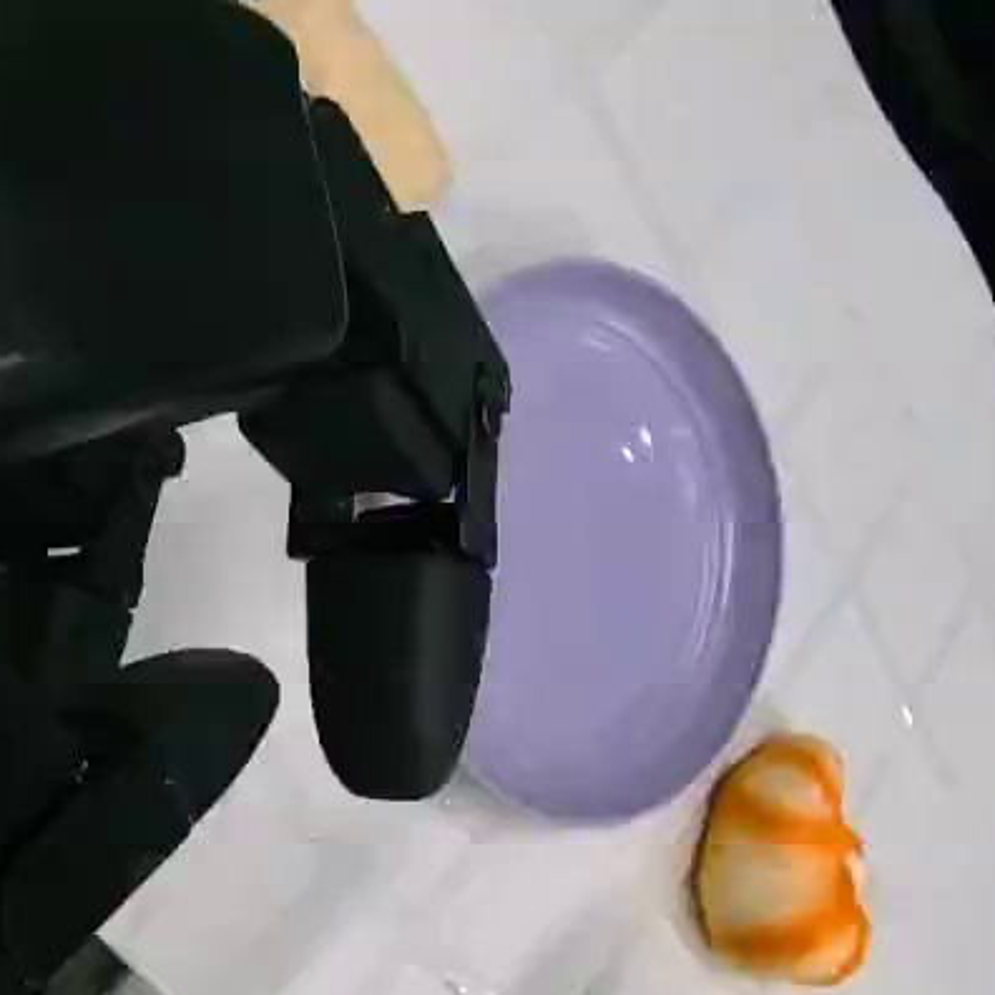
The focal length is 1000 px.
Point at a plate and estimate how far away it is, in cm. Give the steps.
Position in the image: (636, 579)
Endpoints: (617, 817), (638, 274)
Apparent span = √((638 - 617)² + (817 - 274)²) = 543 px
Real span ≈ 20.1 cm
Distance from the camera = focal length × real span / apparent span = 1000 × 20.1 / 543 = 37.0 cm
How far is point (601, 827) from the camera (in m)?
0.389
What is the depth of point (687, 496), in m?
0.401
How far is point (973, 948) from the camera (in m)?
0.550
